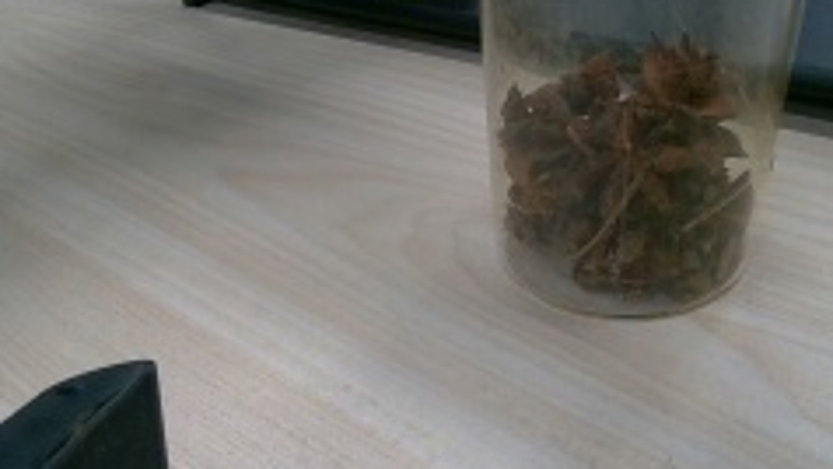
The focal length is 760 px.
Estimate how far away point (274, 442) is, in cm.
16.4
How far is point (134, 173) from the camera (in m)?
0.256
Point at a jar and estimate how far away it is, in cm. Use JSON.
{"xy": [642, 15], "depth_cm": 14.0}
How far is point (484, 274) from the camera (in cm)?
19.8
